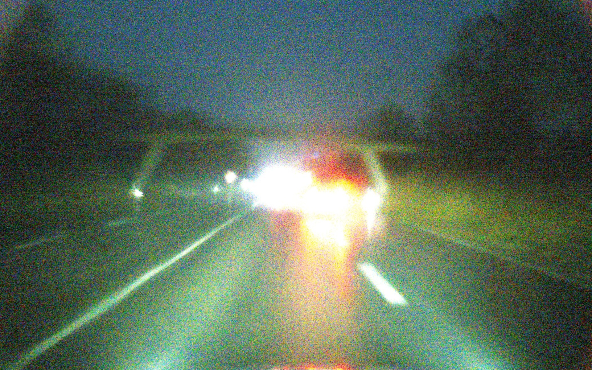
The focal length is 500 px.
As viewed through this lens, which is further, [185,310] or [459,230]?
[459,230]

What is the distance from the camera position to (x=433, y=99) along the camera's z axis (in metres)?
37.1

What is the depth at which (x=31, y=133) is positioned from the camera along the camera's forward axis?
27.7 m

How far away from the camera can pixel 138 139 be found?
4621 centimetres

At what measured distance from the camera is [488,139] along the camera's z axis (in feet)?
103

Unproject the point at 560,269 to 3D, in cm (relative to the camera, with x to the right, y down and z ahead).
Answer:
(528, 170, 1014)

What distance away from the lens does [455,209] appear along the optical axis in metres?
26.8

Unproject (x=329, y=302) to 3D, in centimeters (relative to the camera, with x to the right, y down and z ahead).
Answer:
(37, 149, 650)

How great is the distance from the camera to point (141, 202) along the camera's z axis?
3590 cm

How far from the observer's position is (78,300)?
6517 millimetres

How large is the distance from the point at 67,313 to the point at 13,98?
2812 cm

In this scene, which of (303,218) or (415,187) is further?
(415,187)

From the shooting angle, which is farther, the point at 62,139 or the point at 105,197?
the point at 105,197

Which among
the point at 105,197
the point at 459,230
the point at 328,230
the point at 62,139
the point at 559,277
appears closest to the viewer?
the point at 559,277

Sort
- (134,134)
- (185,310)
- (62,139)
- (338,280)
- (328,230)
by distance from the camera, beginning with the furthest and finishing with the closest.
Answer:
(134,134) → (62,139) → (328,230) → (338,280) → (185,310)

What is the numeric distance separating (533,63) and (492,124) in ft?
34.4

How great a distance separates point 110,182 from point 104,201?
24.9 ft

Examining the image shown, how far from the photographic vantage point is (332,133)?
4477 centimetres

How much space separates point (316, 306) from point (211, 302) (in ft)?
4.51

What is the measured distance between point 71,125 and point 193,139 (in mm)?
12593

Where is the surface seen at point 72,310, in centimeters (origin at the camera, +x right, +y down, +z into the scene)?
(-273, 147, 595)

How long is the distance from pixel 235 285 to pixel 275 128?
123 feet

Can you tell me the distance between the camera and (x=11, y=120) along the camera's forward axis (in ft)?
90.8
